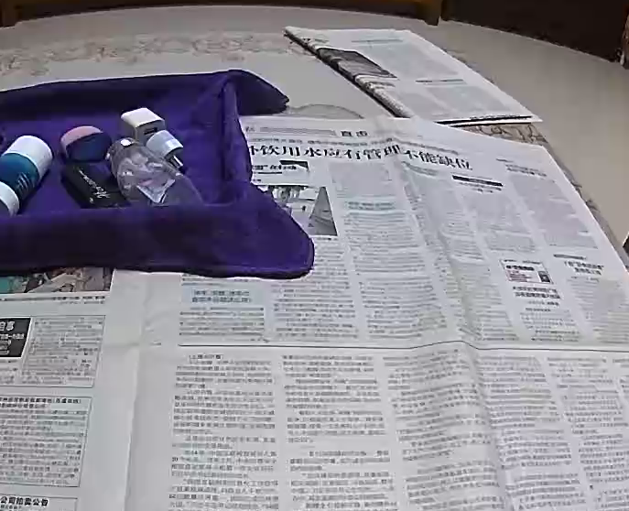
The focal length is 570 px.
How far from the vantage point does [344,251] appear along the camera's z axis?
381 millimetres

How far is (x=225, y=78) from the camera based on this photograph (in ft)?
1.551

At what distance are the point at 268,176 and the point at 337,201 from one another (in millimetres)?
58

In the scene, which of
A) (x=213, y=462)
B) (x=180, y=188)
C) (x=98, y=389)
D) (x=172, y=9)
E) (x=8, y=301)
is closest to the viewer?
(x=213, y=462)

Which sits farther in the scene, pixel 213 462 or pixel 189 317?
pixel 189 317

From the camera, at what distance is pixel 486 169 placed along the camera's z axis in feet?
1.639

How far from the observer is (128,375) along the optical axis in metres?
0.282

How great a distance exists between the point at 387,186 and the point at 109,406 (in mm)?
276

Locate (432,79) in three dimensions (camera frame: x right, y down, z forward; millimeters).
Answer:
(144, -210, 637)

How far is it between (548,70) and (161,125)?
6.881 ft

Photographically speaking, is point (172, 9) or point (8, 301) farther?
point (172, 9)

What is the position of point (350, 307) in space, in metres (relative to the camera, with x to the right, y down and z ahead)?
(0.022, 0.031, 0.344)

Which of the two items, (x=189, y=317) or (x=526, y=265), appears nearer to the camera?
(x=189, y=317)

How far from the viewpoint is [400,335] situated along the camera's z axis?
332 mm

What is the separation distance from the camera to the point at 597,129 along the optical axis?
5.769ft

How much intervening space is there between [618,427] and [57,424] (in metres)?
0.327

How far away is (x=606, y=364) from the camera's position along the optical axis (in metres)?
0.343

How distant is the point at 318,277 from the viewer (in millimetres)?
359

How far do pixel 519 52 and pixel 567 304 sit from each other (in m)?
2.145

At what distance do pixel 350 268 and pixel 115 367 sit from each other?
16.3 centimetres

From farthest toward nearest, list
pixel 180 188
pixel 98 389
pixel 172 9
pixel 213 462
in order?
1. pixel 172 9
2. pixel 180 188
3. pixel 98 389
4. pixel 213 462

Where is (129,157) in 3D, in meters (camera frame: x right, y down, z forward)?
(-0.130, -0.075, 0.392)

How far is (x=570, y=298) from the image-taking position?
0.385 m
